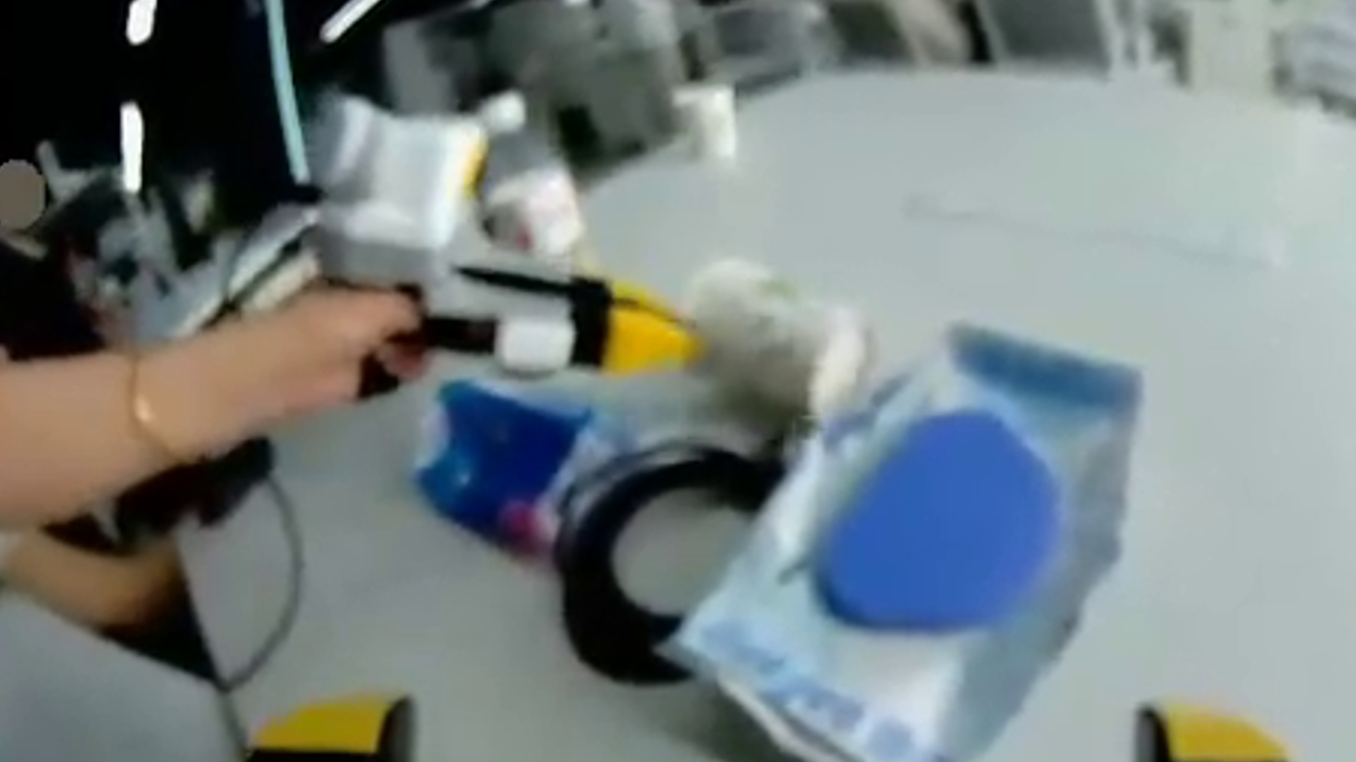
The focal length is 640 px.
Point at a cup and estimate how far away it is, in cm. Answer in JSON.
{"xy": [781, 335], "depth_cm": 29.1}
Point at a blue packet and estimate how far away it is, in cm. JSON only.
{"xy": [495, 465], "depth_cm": 33.0}
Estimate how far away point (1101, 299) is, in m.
0.344
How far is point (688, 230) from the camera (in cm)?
55.6
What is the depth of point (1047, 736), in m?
0.174
